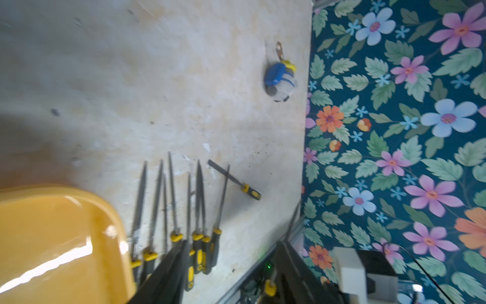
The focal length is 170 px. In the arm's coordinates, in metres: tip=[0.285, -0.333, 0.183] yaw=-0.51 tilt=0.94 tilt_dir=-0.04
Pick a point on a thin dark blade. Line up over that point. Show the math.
Thin dark blade: at (137, 219)
Going straight down, the gripper lands at: (126, 188)
Offset right in the picture ~ 0.010 m
Offset up in the picture ~ -0.039 m
Picture right, in the arm's axes = (cos(yaw), sin(yaw)) = (cos(-0.51), sin(-0.51)) = (0.873, -0.488)
Picture up, in the arm's axes = (-sin(yaw), cos(yaw)) = (0.488, 0.873)
Move = offset right * picture right + offset up * picture up = 0.010 * (0.873, -0.488) + (-0.039) * (0.488, 0.873) = (-0.010, -0.039) m
Target = tip + move = (0.285, -0.333) + (-0.010, -0.039) = (0.275, -0.372) m
Length of the move = sqrt((-0.010)**2 + (-0.039)**2) = 0.040 m
Lined up before moving (within 0.02 m)? 0.040 >= 0.02, so no
